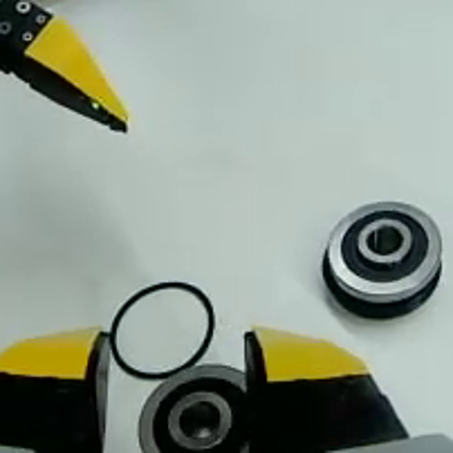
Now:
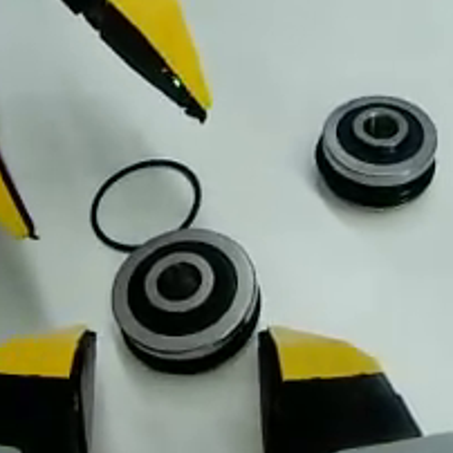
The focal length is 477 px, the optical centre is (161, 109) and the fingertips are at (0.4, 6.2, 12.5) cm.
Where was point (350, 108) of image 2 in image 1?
[355, 220]
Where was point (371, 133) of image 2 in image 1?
[375, 249]
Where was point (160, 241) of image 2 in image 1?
[180, 375]
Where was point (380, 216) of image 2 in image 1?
[388, 323]
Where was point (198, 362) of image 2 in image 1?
out of view
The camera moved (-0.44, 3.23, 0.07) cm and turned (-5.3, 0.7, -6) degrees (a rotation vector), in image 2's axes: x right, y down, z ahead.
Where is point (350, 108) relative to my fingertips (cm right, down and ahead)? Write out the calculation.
In image 1: (355, 220)
Lens distortion: too large to triangulate
Depth ≈ 16.3 cm
Right of the camera ≈ 6.8 cm
Down from the camera ≈ 0.0 cm
Offset = (right, down, depth) - fingertips = (6.8, 0.0, 16.3) - (0.4, 6.2, 12.5) = (6.4, -6.2, 3.8) cm
Is that point where the fingertips would close? no
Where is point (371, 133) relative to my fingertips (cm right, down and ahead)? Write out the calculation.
In image 1: (375, 249)
Lens distortion: too large to triangulate
Depth ≈ 15.4 cm
Right of the camera ≈ 7.3 cm
Down from the camera ≈ 0.8 cm
Offset = (right, down, depth) - fingertips = (7.3, 0.8, 15.4) - (0.4, 6.2, 12.5) = (6.9, -5.4, 2.9) cm
Is that point where the fingertips would close? no
